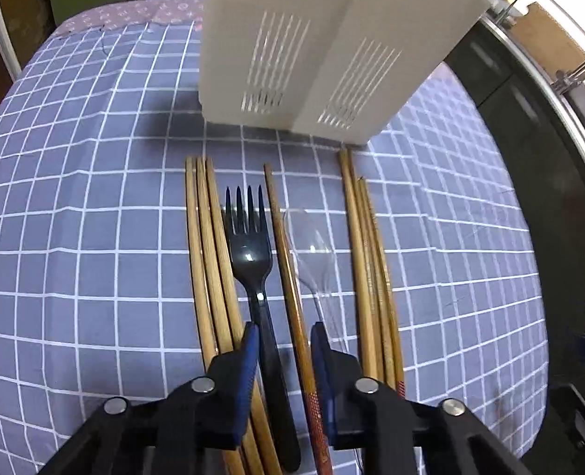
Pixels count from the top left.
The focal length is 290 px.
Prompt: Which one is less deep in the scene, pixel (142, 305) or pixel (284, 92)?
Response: Pixel (142, 305) is closer to the camera.

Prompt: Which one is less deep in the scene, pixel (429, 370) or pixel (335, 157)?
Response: Pixel (429, 370) is closer to the camera.

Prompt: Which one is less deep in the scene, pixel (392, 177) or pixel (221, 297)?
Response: Pixel (221, 297) is closer to the camera.

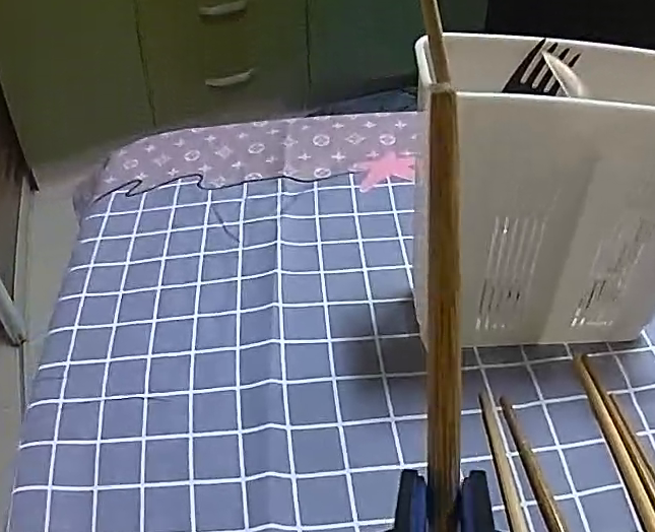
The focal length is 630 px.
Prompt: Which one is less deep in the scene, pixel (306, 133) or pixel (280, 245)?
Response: Pixel (280, 245) is closer to the camera.

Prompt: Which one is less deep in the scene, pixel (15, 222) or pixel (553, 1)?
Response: Pixel (553, 1) is closer to the camera.

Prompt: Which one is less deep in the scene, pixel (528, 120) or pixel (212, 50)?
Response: Pixel (528, 120) is closer to the camera.

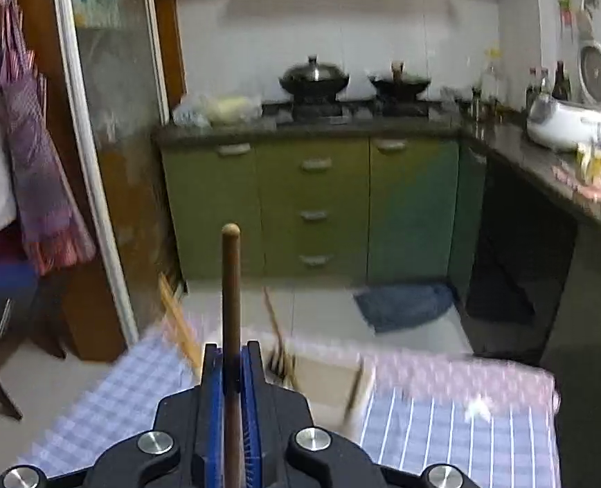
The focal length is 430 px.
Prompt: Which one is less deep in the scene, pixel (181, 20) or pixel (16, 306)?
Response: Pixel (16, 306) is closer to the camera.

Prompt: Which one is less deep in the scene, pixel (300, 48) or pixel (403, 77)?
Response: Pixel (403, 77) is closer to the camera.

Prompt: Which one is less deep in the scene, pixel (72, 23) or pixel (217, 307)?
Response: Pixel (72, 23) is closer to the camera.

